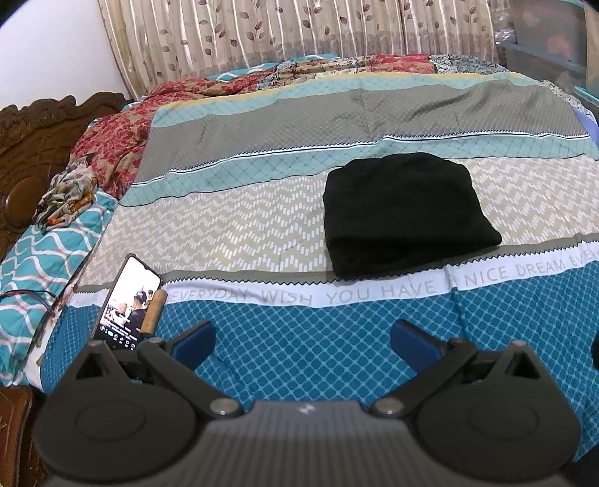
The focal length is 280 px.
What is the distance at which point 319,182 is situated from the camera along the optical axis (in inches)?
20.18

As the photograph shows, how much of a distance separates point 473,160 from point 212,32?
1245 mm

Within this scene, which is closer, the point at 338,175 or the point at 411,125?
the point at 338,175

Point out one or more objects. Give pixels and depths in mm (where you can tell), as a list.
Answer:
- patterned bedspread [262,180]: 578 mm
- crumpled floral cloth [66,199]
- teal wave-print quilt [37,270]
- small brown cylinder [154,311]: 357 mm
- lit smartphone [127,304]: 330 mm
- red floral blanket [116,142]: 708 mm

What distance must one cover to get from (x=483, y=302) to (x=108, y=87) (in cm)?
167.9

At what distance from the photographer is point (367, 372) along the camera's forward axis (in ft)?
0.815

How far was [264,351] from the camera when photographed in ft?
0.948

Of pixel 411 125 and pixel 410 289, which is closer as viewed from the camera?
pixel 410 289

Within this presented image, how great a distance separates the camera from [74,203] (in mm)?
569

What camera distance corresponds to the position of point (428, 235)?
0.294 meters

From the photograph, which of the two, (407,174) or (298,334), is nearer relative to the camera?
(298,334)

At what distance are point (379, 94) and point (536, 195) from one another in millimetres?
458

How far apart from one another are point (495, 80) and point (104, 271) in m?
1.087

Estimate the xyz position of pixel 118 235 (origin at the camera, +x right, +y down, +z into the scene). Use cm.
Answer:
(-45.1, -5.4, 55.9)

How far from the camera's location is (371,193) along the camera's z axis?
354 mm

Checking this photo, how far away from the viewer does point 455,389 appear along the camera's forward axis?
2.35 inches

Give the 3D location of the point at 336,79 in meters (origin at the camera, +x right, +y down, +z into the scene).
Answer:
(0.086, -0.512, 0.682)

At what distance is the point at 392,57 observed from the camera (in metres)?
0.760
